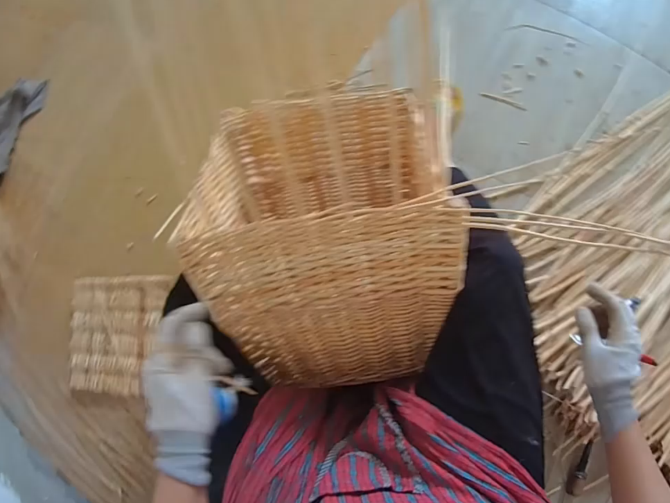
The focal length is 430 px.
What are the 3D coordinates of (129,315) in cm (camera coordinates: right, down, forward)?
(-48.6, 14.4, 90.9)

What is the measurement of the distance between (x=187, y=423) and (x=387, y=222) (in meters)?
0.279

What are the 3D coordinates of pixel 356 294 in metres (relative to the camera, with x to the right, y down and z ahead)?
(0.026, 0.053, 0.520)

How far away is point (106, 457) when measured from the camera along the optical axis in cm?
84.7

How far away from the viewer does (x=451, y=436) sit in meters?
0.446

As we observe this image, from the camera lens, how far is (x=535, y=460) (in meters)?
0.434

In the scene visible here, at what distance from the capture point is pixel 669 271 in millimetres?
706

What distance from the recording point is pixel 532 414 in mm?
453

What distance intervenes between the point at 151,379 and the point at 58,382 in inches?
30.73

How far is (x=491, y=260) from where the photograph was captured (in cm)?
49.3

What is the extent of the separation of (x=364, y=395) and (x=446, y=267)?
304 millimetres

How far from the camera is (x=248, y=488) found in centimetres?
45.6

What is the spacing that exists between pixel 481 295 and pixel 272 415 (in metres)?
0.303

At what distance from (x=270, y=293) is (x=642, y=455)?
48.9cm

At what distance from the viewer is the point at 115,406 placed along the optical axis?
0.860 m

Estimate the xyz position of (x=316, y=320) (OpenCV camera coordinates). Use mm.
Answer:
(-26, 90, 557)

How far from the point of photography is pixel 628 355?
1.320 ft
